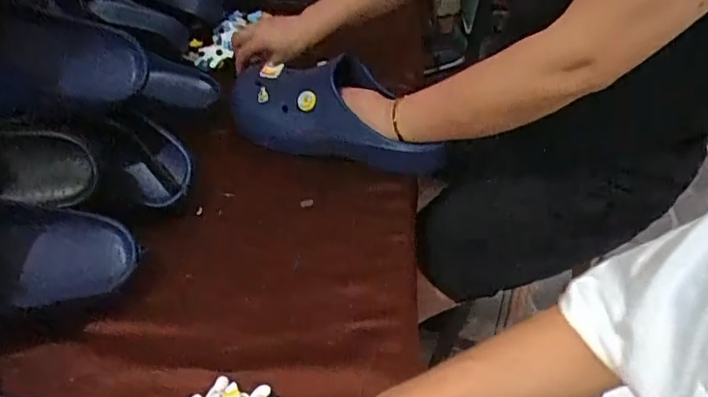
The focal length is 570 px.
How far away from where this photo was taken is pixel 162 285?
1.971 feet

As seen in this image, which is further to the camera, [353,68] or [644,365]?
[353,68]

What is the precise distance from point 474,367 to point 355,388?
0.154 m

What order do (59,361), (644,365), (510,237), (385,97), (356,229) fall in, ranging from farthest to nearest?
(510,237) > (385,97) > (356,229) > (59,361) > (644,365)

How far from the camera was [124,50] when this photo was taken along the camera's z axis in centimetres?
60.9

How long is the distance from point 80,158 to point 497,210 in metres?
0.531

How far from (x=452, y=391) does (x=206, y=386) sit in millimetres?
227

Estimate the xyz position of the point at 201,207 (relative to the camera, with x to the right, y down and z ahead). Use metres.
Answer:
(-0.182, 0.011, 0.688)

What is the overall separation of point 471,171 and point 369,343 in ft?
0.992

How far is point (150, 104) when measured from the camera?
2.423 feet

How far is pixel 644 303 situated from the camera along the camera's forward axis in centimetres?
34.1

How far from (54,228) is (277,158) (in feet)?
0.933

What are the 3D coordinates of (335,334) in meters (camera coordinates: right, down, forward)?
(-0.018, 0.130, 0.546)

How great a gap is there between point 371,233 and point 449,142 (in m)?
0.149

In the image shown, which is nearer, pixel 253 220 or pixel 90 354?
pixel 90 354

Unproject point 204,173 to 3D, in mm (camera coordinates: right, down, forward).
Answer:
(-184, -31, 710)

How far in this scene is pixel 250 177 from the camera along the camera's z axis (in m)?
0.730

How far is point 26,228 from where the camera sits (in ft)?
1.784

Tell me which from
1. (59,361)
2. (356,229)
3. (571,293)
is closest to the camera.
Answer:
(571,293)

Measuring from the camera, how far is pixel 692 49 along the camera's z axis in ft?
1.865

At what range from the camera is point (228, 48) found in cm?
93.7

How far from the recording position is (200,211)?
26.92 inches

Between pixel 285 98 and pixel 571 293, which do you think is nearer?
pixel 571 293
